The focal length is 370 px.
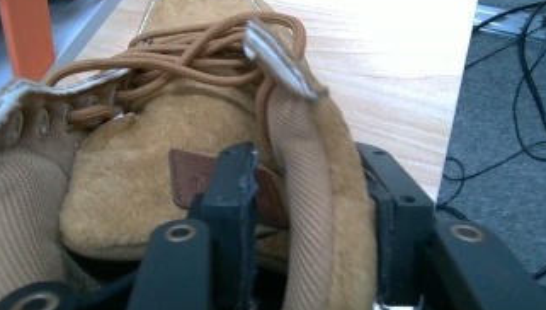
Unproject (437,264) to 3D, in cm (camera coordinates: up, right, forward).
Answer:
(-2.0, 3.1, 6.9)

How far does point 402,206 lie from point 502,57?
1.143 m

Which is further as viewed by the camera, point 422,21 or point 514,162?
point 514,162

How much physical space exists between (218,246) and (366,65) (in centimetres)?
21.8

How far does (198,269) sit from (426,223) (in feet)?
0.151

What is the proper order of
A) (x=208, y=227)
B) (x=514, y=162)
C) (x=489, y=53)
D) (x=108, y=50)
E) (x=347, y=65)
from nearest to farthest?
1. (x=208, y=227)
2. (x=347, y=65)
3. (x=108, y=50)
4. (x=514, y=162)
5. (x=489, y=53)

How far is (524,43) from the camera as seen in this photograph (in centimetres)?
101.9

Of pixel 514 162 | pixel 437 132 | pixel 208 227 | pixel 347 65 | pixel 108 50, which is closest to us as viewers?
pixel 208 227

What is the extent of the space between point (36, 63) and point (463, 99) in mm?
979

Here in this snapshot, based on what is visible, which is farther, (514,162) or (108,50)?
(514,162)

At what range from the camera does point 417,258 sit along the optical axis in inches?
3.00

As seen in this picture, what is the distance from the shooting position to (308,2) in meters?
0.294

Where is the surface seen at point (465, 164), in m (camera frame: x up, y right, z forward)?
(-0.023, 0.468, 0.902)

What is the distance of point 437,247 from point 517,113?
3.475ft

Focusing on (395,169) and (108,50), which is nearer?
(395,169)

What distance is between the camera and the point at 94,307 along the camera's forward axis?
6.3 centimetres

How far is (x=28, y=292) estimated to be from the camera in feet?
0.192

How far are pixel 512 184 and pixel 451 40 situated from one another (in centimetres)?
75.9

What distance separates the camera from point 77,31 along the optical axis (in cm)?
29.0

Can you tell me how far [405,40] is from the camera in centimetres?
26.9

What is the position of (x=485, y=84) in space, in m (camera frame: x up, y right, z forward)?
(0.188, 0.565, 0.981)

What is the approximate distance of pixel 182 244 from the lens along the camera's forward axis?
67mm

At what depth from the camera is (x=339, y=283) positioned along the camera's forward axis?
74 millimetres
